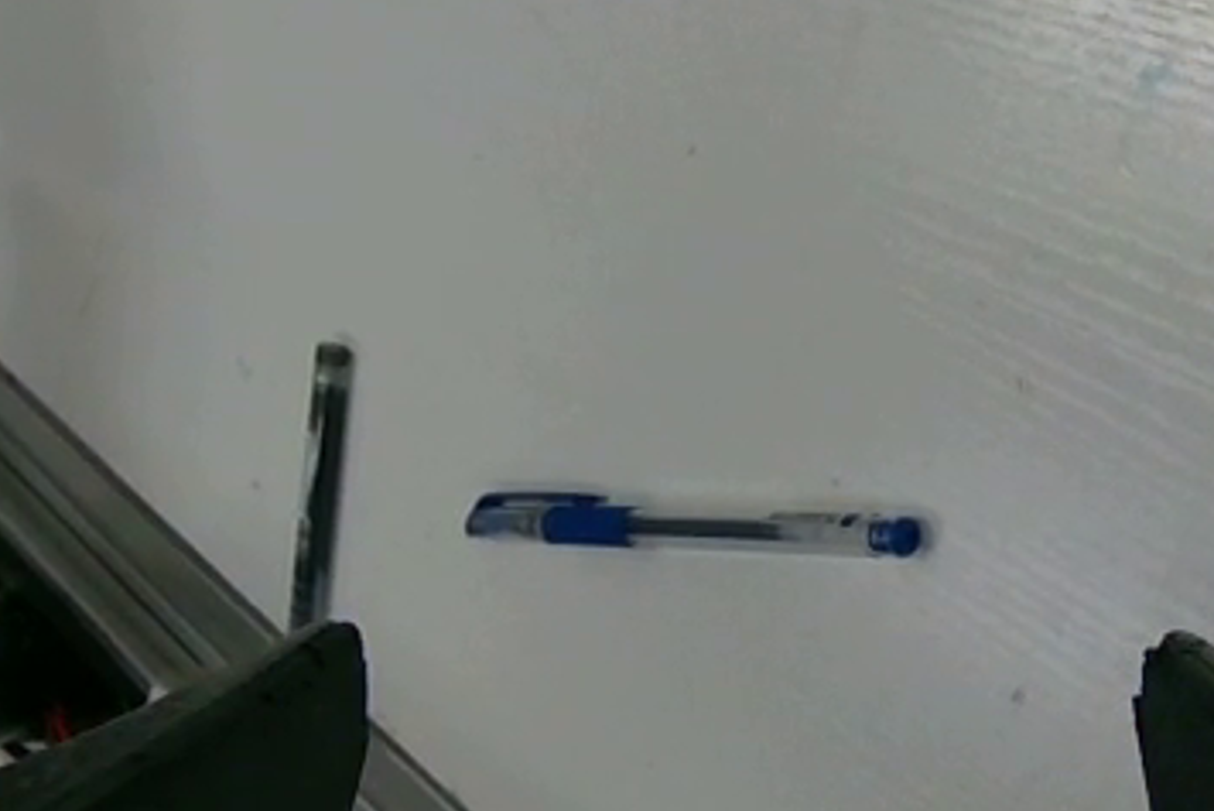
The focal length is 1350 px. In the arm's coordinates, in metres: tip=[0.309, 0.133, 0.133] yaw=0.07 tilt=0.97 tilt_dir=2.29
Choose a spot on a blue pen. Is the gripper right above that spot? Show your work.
Blue pen: at (538, 515)
Going straight down, the gripper lands at: (1206, 521)
Error right in the image ≈ -0.179 m
Error up in the image ≈ -0.020 m
Image right, in the arm's axes = (cos(yaw), sin(yaw)) = (cos(0.07), sin(0.07)) = (0.998, 0.070)
Image up, in the arm's axes = (-sin(yaw), cos(yaw)) = (-0.070, 0.998)
Move = error right × image right + error up × image up = -0.179 × (0.998, 0.070) + (-0.020) × (-0.070, 0.998) = (-0.177, -0.032) m
New position = tip + move = (0.309, 0.133) + (-0.177, -0.032) = (0.132, 0.101) m
Distance to move = √((-0.177)² + (-0.032)²) = 0.180 m
Lined up (within 0.02 m)? 0.180 ≥ 0.02, so no
